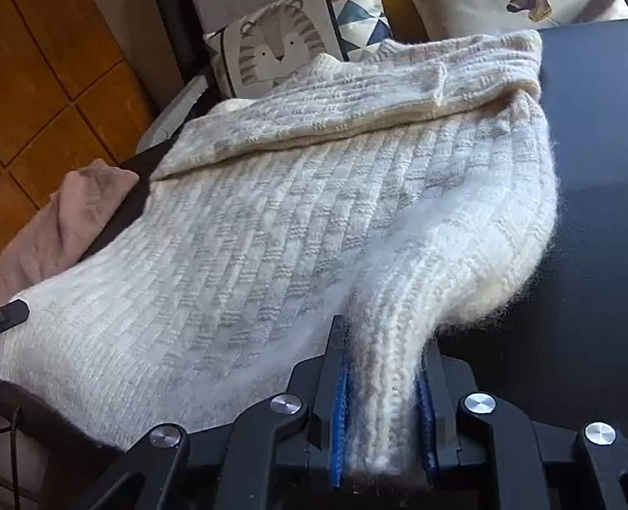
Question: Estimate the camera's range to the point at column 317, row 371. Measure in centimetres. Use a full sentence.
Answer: The distance between the lens and the point at column 317, row 371 is 10.4 centimetres.

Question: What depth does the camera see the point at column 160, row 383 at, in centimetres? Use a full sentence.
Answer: The depth of the point at column 160, row 383 is 24.2 centimetres.

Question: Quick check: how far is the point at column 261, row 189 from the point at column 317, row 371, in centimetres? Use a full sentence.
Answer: A string stretched from the point at column 261, row 189 to the point at column 317, row 371 would measure 27.3 centimetres.

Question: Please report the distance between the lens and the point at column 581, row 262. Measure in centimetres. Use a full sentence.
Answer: The picture puts the point at column 581, row 262 at a depth of 19.4 centimetres.

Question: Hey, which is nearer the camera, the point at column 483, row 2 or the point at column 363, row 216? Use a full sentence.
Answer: Of the point at column 483, row 2 and the point at column 363, row 216, the one in front from the camera's view is the point at column 363, row 216.

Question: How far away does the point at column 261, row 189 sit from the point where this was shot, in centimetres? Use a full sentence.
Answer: The estimated depth of the point at column 261, row 189 from the camera is 35.7 centimetres.

